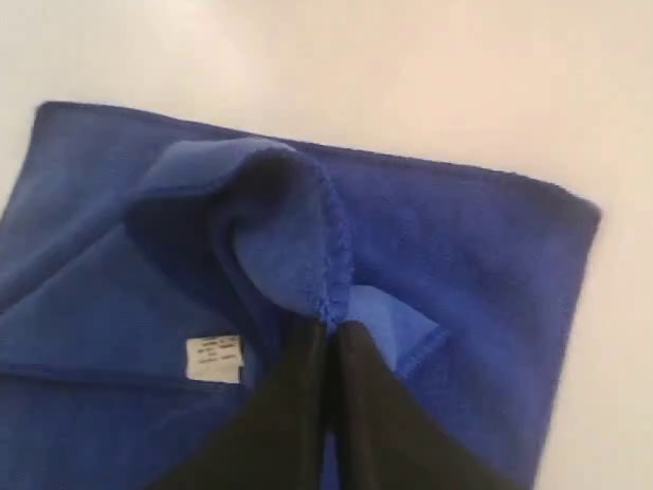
> Assess if the surface at (x=376, y=91) is at a larger distance from the camera than the surface at (x=23, y=75). Yes or no?
No
> Assess if the surface at (x=471, y=164) is at a larger distance from the camera than the surface at (x=89, y=225). Yes or no?
No
> Please determine how far apart the surface at (x=376, y=91) and the surface at (x=89, y=225) are.
15.9 cm
> Using depth, how far is the surface at (x=331, y=178) from the surface at (x=126, y=303)?
11.4 cm
> How far from the camera would you say the surface at (x=331, y=178) is?
23.9 cm
> At what distance from the camera does the surface at (x=126, y=303) appear?
25.0 cm
